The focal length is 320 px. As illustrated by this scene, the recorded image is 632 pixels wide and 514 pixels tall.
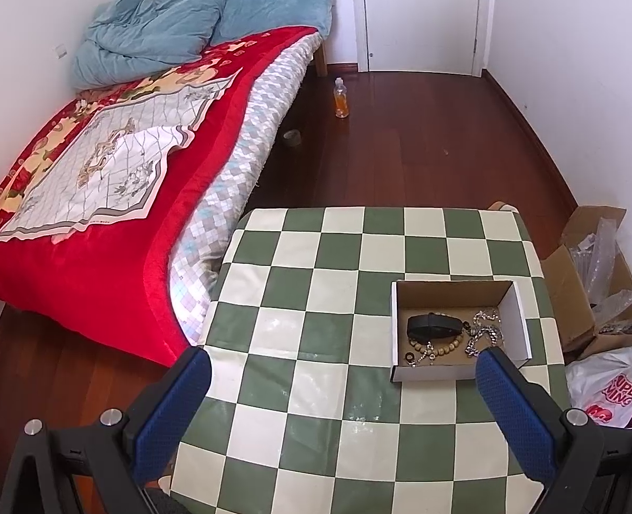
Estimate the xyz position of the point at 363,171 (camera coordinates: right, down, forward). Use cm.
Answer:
(20.9, -37.6, 138.4)

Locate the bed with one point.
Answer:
[92,191]

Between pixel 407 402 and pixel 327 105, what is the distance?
182.0 centimetres

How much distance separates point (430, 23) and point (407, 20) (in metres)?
0.170

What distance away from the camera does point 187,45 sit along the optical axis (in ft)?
4.704

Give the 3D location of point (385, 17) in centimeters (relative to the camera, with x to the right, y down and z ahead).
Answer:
(44.4, -165.9, 174.4)

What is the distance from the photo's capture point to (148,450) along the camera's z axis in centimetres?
6.4

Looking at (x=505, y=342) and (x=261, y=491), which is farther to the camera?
(x=505, y=342)

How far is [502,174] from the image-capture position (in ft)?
4.213

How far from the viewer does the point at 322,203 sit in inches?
50.94

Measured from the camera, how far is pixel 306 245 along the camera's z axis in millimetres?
581

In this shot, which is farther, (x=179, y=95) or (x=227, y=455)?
(x=179, y=95)

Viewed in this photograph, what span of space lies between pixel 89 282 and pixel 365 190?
1069 mm

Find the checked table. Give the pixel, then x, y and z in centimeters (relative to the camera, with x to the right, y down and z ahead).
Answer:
[318,296], at (0.3, 6.4, 51.5)

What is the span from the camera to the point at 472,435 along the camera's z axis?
34.6cm

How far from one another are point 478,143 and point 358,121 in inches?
25.84

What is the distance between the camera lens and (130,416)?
0.069 m

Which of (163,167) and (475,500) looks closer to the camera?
(475,500)

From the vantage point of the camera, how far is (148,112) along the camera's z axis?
106.8 centimetres
